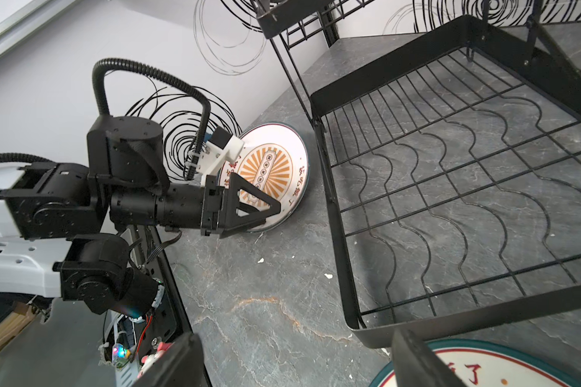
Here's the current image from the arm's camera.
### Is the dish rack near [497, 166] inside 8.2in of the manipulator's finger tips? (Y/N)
N.

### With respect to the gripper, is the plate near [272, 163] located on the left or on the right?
Left, no doubt.

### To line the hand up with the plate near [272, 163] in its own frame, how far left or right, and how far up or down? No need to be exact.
Go 4cm to the left and 7cm down.

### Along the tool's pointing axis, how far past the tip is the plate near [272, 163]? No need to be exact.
Close to 38cm.

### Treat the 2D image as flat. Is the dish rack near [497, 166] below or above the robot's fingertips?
In the 2D image, the dish rack near [497, 166] is above the robot's fingertips.

